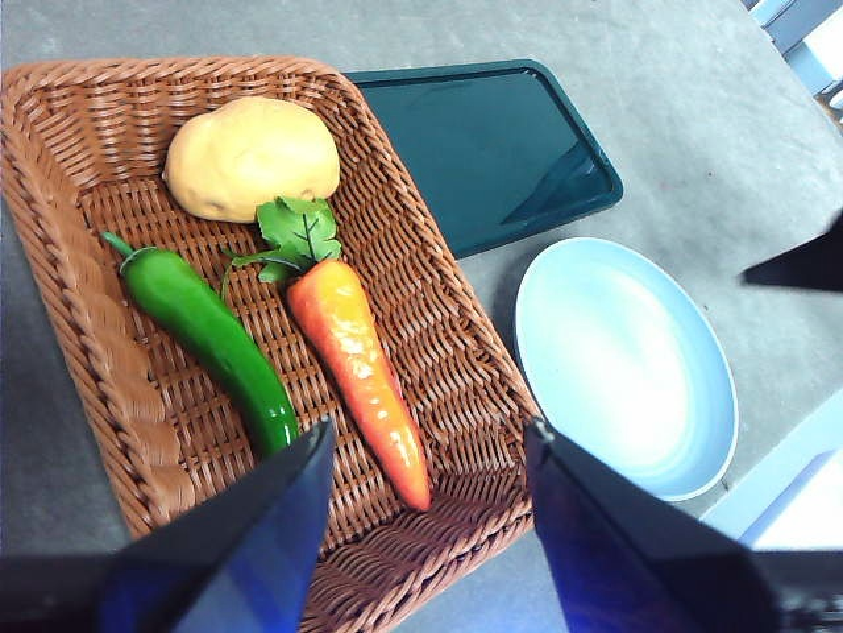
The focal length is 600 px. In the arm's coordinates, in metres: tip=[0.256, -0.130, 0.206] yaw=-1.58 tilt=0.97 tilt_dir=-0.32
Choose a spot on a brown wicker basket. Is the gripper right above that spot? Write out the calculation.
Brown wicker basket: pixel (448, 331)
Going straight down, the gripper lands at: (263, 570)
Error right in the image: about 0.076 m
Error up in the image: about 0.121 m
Image right, in the arm's axes = (cos(yaw), sin(yaw)) = (cos(-1.58), sin(-1.58)) = (-0.009, -1.000)
Image up, in the arm's axes = (-sin(yaw), cos(yaw)) = (1.000, -0.009)
Move = error right * image right + error up * image up = 0.076 * (-0.009, -1.000) + 0.121 * (1.000, -0.009) = (0.120, -0.077) m
Goal = tip + move = (0.256, -0.130) + (0.120, -0.077) = (0.376, -0.207) m
Length of the move = sqrt(0.120^2 + (-0.077)^2) = 0.143 m
Lined up (within 0.02 m)? 0.143 >= 0.02, so no
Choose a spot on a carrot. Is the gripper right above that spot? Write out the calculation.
Carrot: pixel (357, 376)
Going straight down, the gripper lands at: (263, 570)
Error right in the image: about 0.027 m
Error up in the image: about 0.087 m
Image right, in the arm's axes = (cos(yaw), sin(yaw)) = (cos(-1.58), sin(-1.58)) = (-0.009, -1.000)
Image up, in the arm's axes = (-sin(yaw), cos(yaw)) = (1.000, -0.009)
Move = error right * image right + error up * image up = 0.027 * (-0.009, -1.000) + 0.087 * (1.000, -0.009) = (0.087, -0.028) m
Goal = tip + move = (0.256, -0.130) + (0.087, -0.028) = (0.343, -0.158) m
Length of the move = sqrt(0.087^2 + (-0.028)^2) = 0.091 m
Lined up (within 0.02 m)? 0.091 >= 0.02, so no
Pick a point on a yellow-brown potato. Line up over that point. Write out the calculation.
Yellow-brown potato: pixel (252, 158)
Going straight down, the gripper lands at: (263, 570)
Error right in the image: about -0.045 m
Error up in the image: about 0.180 m
Image right, in the arm's axes = (cos(yaw), sin(yaw)) = (cos(-1.58), sin(-1.58)) = (-0.009, -1.000)
Image up, in the arm's axes = (-sin(yaw), cos(yaw)) = (1.000, -0.009)
Move = error right * image right + error up * image up = -0.045 * (-0.009, -1.000) + 0.180 * (1.000, -0.009) = (0.180, 0.043) m
Goal = tip + move = (0.256, -0.130) + (0.180, 0.043) = (0.436, -0.087) m
Length of the move = sqrt(0.180^2 + 0.043^2) = 0.185 m
Already lined up (within 0.02 m)? 0.185 >= 0.02, so no
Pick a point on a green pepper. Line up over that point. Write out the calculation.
Green pepper: pixel (212, 336)
Going straight down, the gripper lands at: (263, 570)
Error right in the image: about -0.045 m
Error up in the image: about 0.093 m
Image right, in the arm's axes = (cos(yaw), sin(yaw)) = (cos(-1.58), sin(-1.58)) = (-0.009, -1.000)
Image up, in the arm's axes = (-sin(yaw), cos(yaw)) = (1.000, -0.009)
Move = error right * image right + error up * image up = -0.045 * (-0.009, -1.000) + 0.093 * (1.000, -0.009) = (0.093, 0.044) m
Goal = tip + move = (0.256, -0.130) + (0.093, 0.044) = (0.349, -0.086) m
Length of the move = sqrt(0.093^2 + 0.044^2) = 0.103 m
Already lined up (within 0.02 m)? 0.103 >= 0.02, so no
